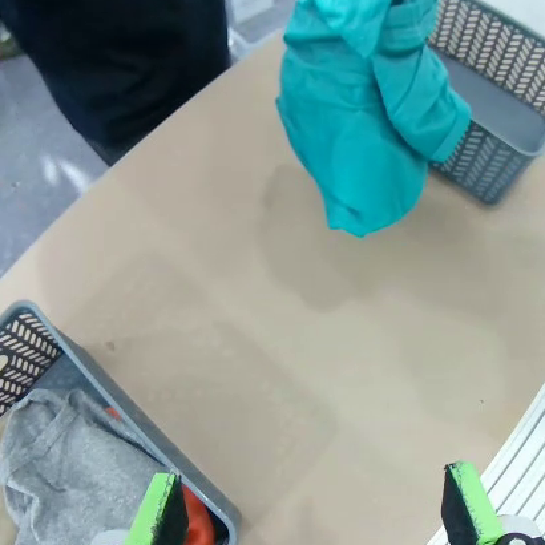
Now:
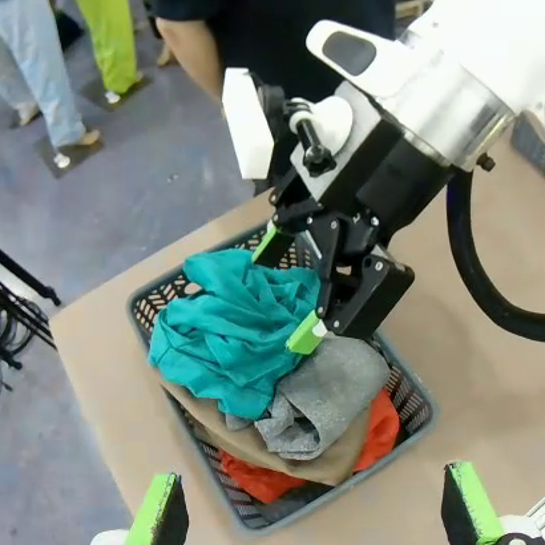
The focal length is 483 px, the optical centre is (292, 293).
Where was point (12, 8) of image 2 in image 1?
out of view
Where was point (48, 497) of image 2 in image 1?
out of view
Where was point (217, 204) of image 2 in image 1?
[64, 203]
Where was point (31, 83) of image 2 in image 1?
out of view
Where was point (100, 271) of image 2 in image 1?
out of view
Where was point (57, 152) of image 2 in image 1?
out of view
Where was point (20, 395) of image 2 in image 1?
out of view
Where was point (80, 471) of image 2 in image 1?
hidden
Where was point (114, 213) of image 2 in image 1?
out of view
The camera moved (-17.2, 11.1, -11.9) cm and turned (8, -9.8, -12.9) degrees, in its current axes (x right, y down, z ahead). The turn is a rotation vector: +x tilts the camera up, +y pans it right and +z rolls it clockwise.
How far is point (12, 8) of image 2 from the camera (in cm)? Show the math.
Match in image 1: out of view, so can't triangulate
Depth by eye ≈ 132.2 cm
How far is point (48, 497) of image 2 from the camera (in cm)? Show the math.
Match in image 1: out of view, so can't triangulate
Depth by eye ≈ 134.5 cm
